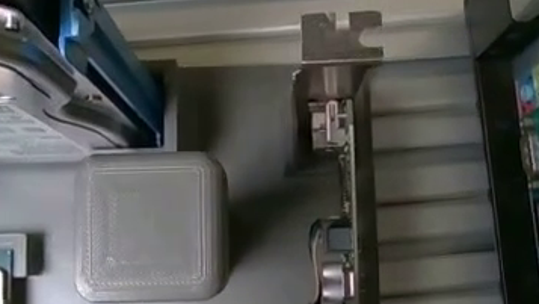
Prompt: The grey parts tray at (153, 209): how wide?
[A] 1.8 inches
[B] 1.1 inches
Response: [B]

